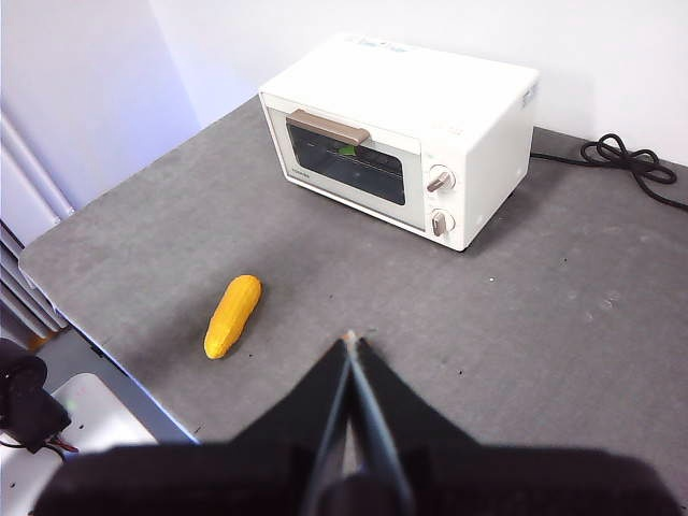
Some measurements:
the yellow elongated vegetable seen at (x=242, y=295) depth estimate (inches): 26.8
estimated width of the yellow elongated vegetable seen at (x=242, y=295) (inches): 1.7
